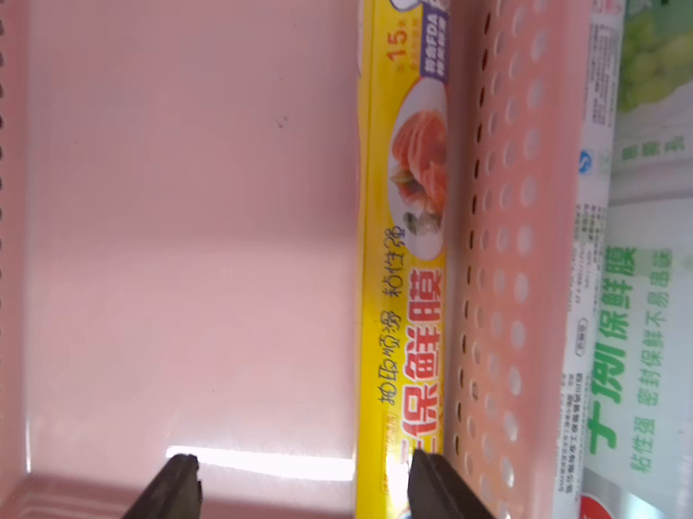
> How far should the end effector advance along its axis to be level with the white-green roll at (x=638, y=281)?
approx. 0.071 m
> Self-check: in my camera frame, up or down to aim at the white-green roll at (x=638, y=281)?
up
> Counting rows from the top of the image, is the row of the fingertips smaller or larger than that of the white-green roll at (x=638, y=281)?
larger
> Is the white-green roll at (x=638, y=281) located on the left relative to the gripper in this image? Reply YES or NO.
NO
